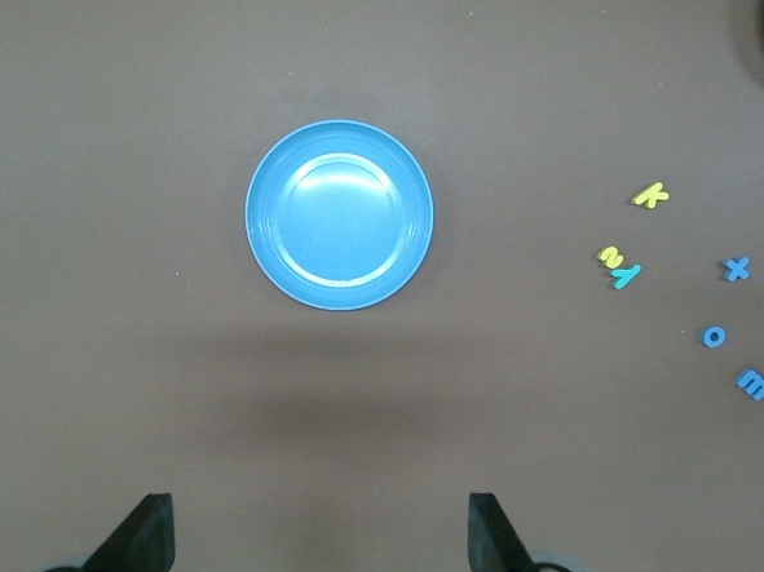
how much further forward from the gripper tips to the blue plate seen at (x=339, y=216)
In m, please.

Roughly 0.393 m

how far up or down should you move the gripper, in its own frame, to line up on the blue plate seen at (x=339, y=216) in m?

0.136 m up

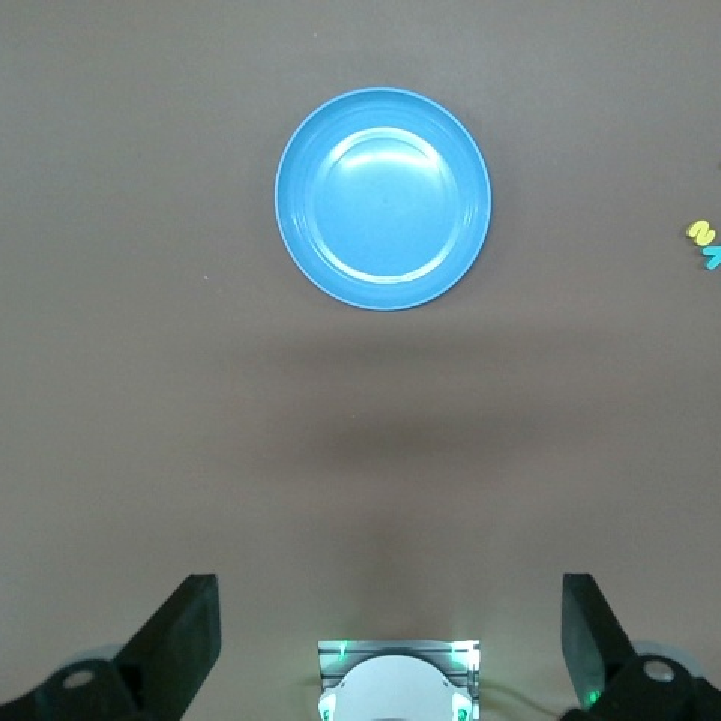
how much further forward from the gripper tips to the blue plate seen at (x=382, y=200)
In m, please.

Roughly 0.402 m

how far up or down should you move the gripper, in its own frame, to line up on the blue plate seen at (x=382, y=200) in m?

0.185 m up

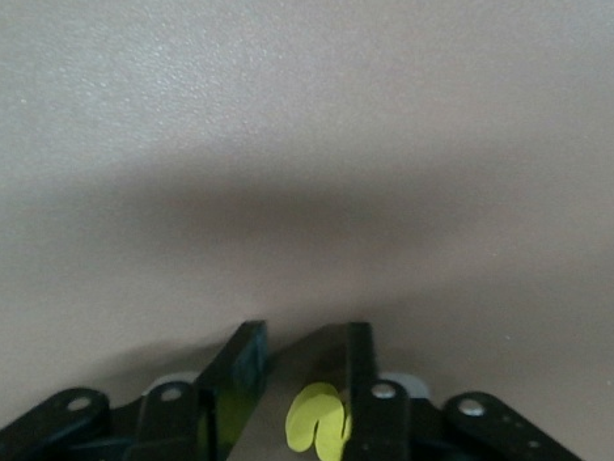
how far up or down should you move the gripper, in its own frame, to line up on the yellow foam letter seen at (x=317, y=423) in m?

0.019 m down

